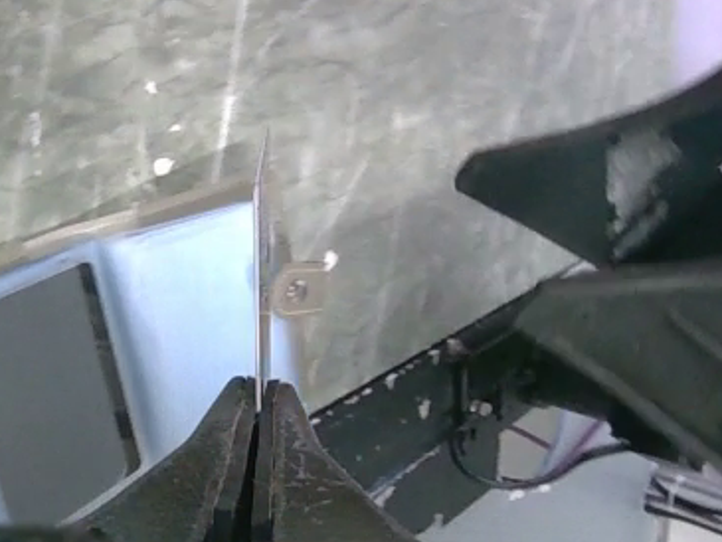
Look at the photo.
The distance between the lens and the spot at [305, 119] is 0.344 m.
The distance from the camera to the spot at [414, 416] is 0.447 m.
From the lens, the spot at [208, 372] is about 0.293 m away.
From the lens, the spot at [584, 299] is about 0.189 m away.
